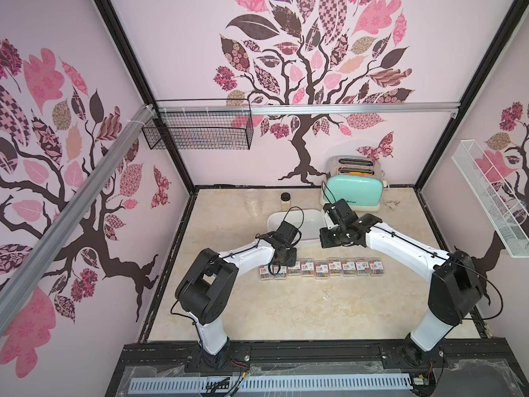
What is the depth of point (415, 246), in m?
0.526
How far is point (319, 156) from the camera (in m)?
1.150
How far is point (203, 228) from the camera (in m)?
1.083
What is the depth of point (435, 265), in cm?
47.6
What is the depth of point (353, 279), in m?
0.925
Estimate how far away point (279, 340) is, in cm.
79.2
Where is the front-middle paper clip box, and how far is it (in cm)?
(282, 274), 91.8 cm
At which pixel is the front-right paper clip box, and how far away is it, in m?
(377, 268), 0.925 m
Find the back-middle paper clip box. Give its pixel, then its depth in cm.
(362, 265), 93.2 cm
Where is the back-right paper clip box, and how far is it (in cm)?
(348, 264), 93.5 cm
